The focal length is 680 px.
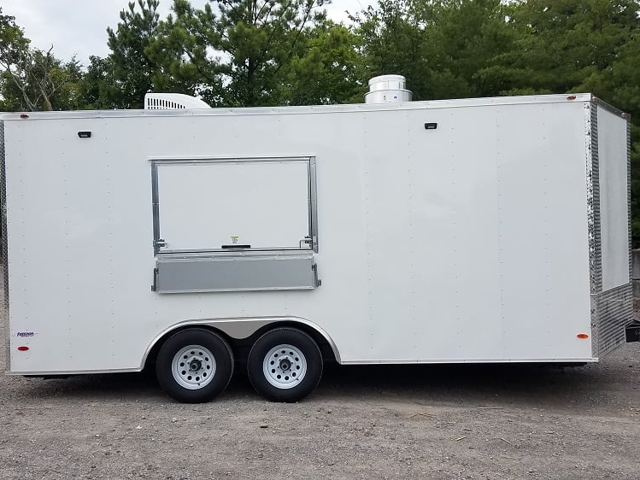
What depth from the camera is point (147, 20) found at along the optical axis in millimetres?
19657

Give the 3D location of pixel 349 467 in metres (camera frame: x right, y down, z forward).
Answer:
(0.20, 1.59, 4.75)

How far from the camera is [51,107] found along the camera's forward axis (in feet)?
94.0

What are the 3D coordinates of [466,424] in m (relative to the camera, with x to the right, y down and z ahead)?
(1.22, 1.55, 5.71)

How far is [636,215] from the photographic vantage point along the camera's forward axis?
12324 mm

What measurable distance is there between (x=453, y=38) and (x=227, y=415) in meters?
10.5

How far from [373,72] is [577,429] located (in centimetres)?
1086

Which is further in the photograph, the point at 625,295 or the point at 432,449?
the point at 625,295

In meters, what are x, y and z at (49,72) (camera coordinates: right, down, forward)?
(-12.24, -7.60, 30.43)

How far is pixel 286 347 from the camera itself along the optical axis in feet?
20.8

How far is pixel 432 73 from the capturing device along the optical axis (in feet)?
43.6

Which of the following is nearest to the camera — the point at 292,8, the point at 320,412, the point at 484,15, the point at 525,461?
the point at 525,461

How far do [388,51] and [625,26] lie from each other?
4633 mm

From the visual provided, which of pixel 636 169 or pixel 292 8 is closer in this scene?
pixel 636 169

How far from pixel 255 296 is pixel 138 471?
2029 mm

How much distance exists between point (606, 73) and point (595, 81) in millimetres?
466

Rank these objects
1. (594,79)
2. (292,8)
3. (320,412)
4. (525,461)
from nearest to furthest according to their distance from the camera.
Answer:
(525,461), (320,412), (594,79), (292,8)

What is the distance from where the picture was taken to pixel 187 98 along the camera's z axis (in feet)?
23.8

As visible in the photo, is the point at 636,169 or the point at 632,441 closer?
the point at 632,441

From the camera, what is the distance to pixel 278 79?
17.4m

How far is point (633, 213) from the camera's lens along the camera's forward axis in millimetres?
12370

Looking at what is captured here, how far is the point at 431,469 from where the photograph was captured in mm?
4709

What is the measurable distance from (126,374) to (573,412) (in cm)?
479
